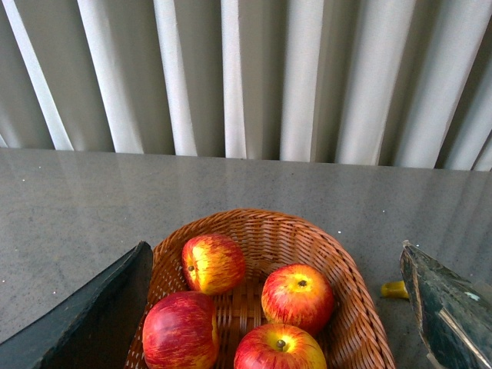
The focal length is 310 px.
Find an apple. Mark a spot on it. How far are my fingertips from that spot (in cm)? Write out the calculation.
Where the fingertips would meet: pixel (272, 253), depth ≈ 10.2 cm
Apple: pixel (180, 337), depth ≈ 23.5 cm
Forward = object depth − fingertip depth = 23.5 − 10.2 = 13.3 cm
Right of the fingertips ≈ -5.9 cm
Down from the fingertips ≈ 9.3 cm
Straight-line distance = √(forward² + right² + down²) = √(13.3² + (-5.9)² + 9.3²) = 17.3 cm
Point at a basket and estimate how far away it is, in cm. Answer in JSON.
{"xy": [274, 240], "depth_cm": 39.8}
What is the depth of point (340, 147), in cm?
68.1
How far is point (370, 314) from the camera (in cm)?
26.8
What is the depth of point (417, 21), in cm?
53.0
